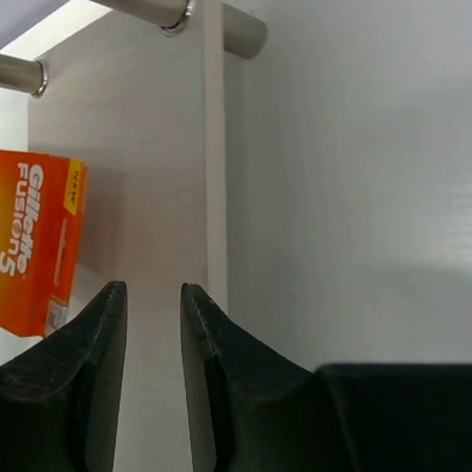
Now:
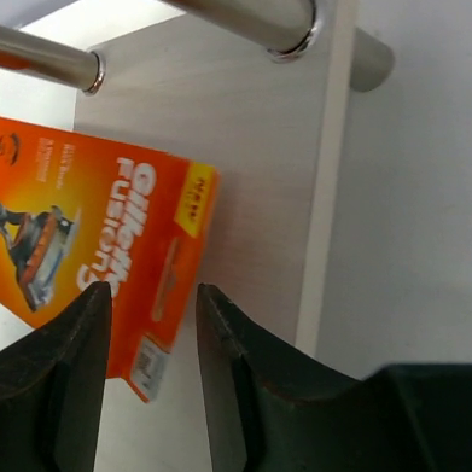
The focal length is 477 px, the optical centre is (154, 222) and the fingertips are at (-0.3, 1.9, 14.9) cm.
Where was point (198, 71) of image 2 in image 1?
[115, 59]
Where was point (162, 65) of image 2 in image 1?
[89, 61]
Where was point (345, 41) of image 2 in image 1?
[215, 13]
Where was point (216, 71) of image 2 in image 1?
[129, 54]
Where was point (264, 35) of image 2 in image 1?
[156, 15]
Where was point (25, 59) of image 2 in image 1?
out of view
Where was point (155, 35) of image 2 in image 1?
[84, 36]
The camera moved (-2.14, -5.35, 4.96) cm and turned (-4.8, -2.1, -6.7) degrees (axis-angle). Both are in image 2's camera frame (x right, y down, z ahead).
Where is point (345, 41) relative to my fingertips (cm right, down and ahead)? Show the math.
Match in image 1: (215, 13)
Lens distortion: small
Without the rotation = (215, 13) rotated by (4.8, 2.1, 6.7) degrees = (263, -28)
Shift in x = 263 - 345 = -82 px
Pixels from centre = 263 - 154 = 109 px
Depth = (focal length * move right - pixels from centre * move ahead) / shift = (477 * (-2.14) - 109 * 4.96) / (-82) = (-1020.78 - 540.64) / (-82) = -1561.42 / (-82) = 19.0 cm
Right of the camera = (x - centre x) * depth / focal length = (345 - 154) * 19.0 / 477 = 7.6 cm
Down from the camera = (y - centre y) * depth / focal length = (41 - 222) * 19.0 / 477 = -7.2 cm
Offset = (right, down, depth) - fingertips = (7.6, -7.2, 19.0) - (-0.3, 1.9, 14.9) = (7.9, -9.1, 4.1) cm
If I closed now, would that point be between the fingertips? no
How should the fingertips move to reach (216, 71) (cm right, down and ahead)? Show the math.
Match in image 1: (129, 54)
Lens distortion: small
Without the rotation = (129, 54) rotated by (4.8, 2.1, 6.7) degrees = (169, 7)
Shift in y = 7 - 71 = -64 px
Pixels from centre = 7 - 222 = -215 px
Depth = (focal length * move down - pixels from centre * move ahead) / shift = (477 * (-5.35) - (-215) * 4.96) / (-64) = (-2551.95 - (-1066.4)) / (-64) = -1485.55 / (-64) = 23.2 cm
Right of the camera = (x - centre x) * depth / focal length = (216 - 154) * 23.2 / 477 = 3.0 cm
Down from the camera = (y - centre y) * depth / focal length = (71 - 222) * 23.2 / 477 = -7.3 cm
Offset = (right, down, depth) - fingertips = (3.0, -7.3, 23.2) - (-0.3, 1.9, 14.9) = (3.3, -9.2, 8.3) cm
If I closed now, would that point be between the fingertips? no
